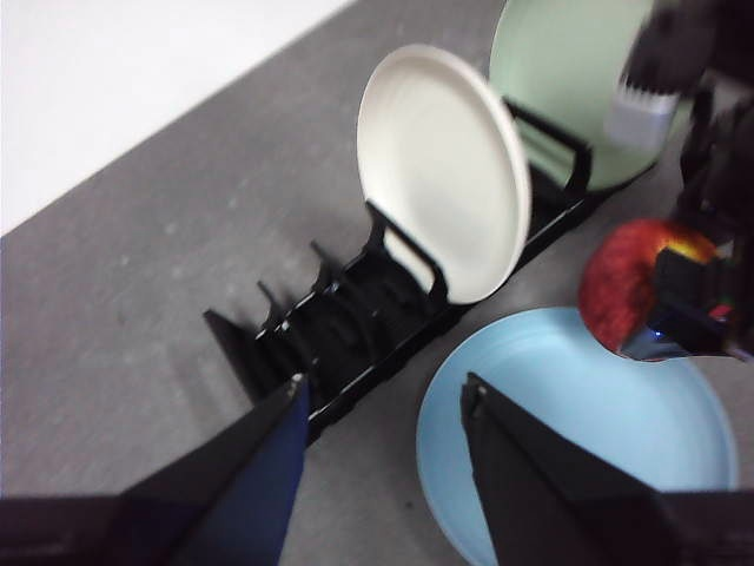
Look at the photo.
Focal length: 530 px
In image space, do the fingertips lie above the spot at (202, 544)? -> Yes.
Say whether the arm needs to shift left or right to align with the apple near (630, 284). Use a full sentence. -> To grasp the apple near (630, 284), the jaws have to slide right.
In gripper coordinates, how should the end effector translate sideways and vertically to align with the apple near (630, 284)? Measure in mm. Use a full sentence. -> Move the gripper 137 mm to the right and 34 mm down.
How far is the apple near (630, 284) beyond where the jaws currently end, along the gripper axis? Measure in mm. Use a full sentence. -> The approach depth from the fingertips to the apple near (630, 284) is about 165 mm.
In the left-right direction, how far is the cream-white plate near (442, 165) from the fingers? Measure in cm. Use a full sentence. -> In the left-right direction, the cream-white plate near (442, 165) is displaced from the claw by 4.6 cm to the right.
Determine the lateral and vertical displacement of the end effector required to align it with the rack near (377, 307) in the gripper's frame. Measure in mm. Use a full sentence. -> It's 8 mm to the left and 118 mm down in the gripper's frame.
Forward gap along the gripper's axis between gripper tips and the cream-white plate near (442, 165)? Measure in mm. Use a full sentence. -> Moving straight along its axis, the tool tip reaches the level of the cream-white plate near (442, 165) after 327 mm.
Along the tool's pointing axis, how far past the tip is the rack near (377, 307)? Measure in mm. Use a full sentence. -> Counting only the direction the gripper points, the rack near (377, 307) is ahead of the jaw tips by 332 mm.
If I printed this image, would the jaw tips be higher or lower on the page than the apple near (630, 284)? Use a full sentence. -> In the image, the jaw tips appear lower than the apple near (630, 284).
